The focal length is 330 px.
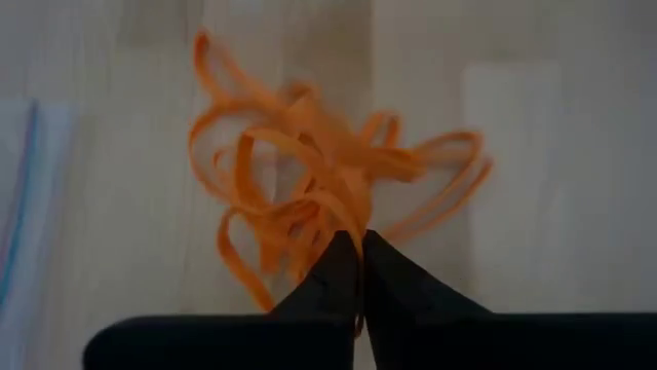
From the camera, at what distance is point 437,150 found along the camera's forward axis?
0.480 ft

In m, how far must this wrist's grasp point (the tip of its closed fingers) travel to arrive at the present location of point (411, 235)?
0.039

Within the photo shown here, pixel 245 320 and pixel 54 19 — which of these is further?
pixel 54 19

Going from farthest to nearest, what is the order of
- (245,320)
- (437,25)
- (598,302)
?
(437,25)
(598,302)
(245,320)

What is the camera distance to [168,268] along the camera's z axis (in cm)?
14.3

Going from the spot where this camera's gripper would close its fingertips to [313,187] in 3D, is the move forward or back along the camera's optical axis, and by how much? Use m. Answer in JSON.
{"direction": "forward", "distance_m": 0.034}

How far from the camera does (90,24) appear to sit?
0.544 feet

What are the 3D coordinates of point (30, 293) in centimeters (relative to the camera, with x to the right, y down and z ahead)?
(-13.1, 4.6, 14.3)

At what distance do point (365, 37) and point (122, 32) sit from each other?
12.1 cm

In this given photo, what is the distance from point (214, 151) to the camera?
0.151 m

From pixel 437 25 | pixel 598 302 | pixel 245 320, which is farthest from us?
pixel 437 25

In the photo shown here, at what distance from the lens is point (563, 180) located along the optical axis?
0.465 feet

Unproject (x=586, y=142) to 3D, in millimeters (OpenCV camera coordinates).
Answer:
(112, -20, 144)

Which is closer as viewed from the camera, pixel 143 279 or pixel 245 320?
pixel 245 320

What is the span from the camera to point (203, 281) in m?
0.141

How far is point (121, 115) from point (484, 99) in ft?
0.554

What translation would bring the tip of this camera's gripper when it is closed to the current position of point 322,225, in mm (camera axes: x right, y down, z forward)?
(-13, -4, 27)

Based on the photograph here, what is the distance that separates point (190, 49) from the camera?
0.528 feet

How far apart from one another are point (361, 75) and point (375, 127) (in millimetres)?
27

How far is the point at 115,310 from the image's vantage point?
0.461 feet

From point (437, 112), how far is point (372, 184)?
1.76 inches

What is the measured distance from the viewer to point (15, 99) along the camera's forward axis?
16.0 centimetres

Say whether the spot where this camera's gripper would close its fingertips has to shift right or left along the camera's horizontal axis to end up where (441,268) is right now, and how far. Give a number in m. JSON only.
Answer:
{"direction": "right", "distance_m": 0.036}

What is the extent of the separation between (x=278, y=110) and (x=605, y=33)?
0.155 meters

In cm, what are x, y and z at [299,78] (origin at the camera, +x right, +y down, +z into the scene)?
(-1.5, -5.1, 15.6)

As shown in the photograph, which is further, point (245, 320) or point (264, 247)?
point (264, 247)

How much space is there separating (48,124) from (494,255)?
8.34 inches
